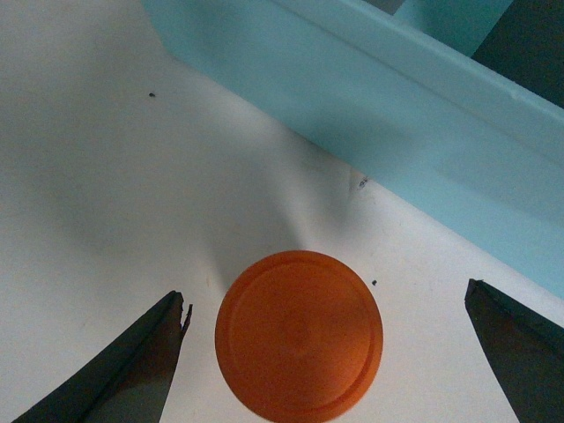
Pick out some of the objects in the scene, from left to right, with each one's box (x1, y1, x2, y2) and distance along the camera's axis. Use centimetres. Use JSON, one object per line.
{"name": "light blue plastic bin", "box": [143, 0, 564, 298], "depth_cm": 12.4}
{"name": "orange bottle cap", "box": [215, 251, 382, 423], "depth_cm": 9.8}

